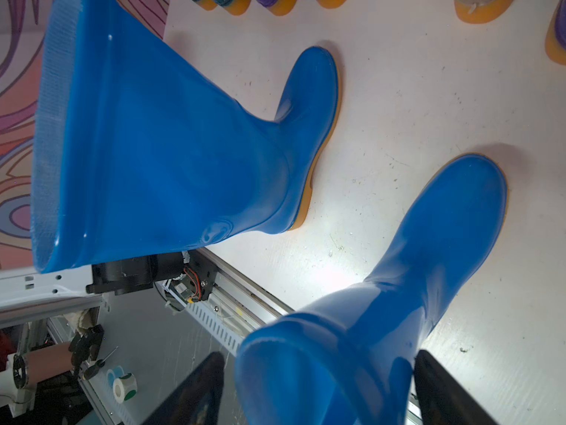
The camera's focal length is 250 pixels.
Lining the jaws up with the boot at pixel x=162, y=171 requires a translation of 0.116 meters to the left and 0.038 meters up.
Along the tool axis, the boot at pixel x=162, y=171 sits beyond the tool tip by 0.114 meters.
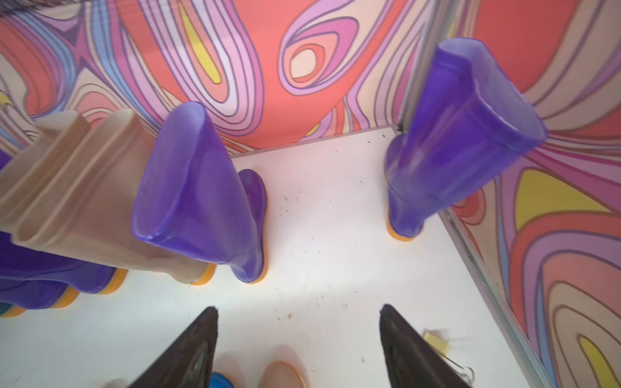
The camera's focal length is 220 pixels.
Along the tool axis, the beige rain boot at pixel x=76, y=221 sits beyond the tool tip by 0.118 meters.
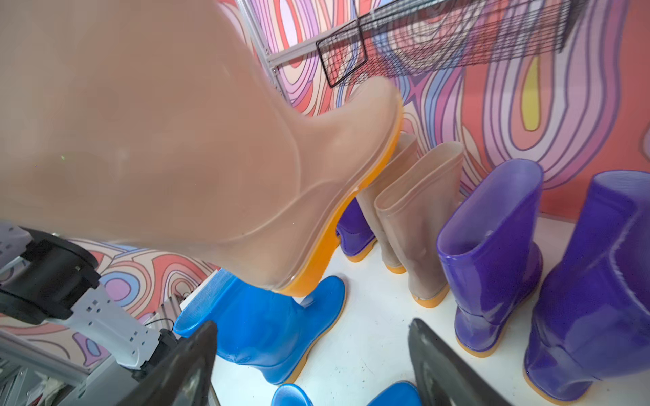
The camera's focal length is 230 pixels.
Along the tool axis, the beige rain boot at pixel x=416, y=205 sits beyond the tool tip by 0.237 meters.
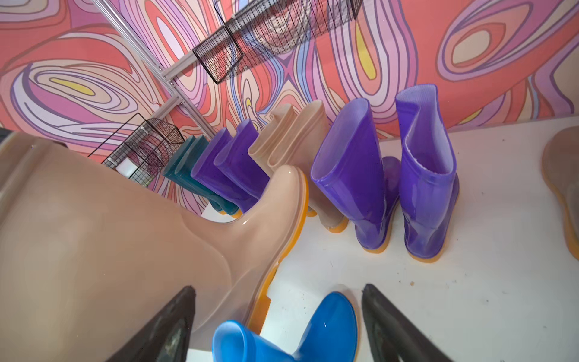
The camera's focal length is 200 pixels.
Along the tool axis, the beige rain boot at pixel x=296, y=150 sits beyond the tool tip by 0.297 meters.
